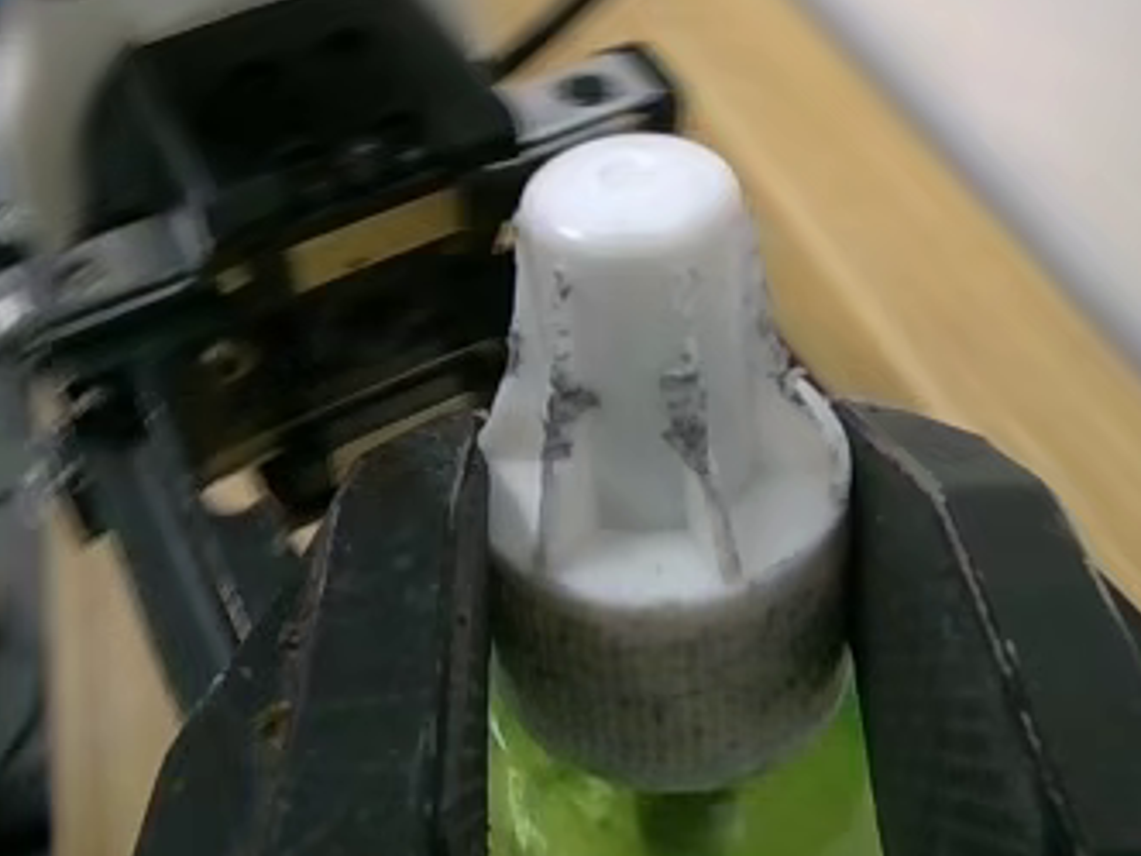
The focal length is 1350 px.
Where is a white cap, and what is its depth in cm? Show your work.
Location: (671, 465)
Edges: (665, 139), (665, 788)
Apparent size = 788 - 139 = 649 px
Actual size: about 4.3 cm
Distance from the camera = focal length * actual size / apparent size = 1350 * 4.3 / 649 = 8.9 cm
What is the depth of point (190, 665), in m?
0.13
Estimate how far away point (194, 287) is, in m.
0.14
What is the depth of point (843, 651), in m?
0.09
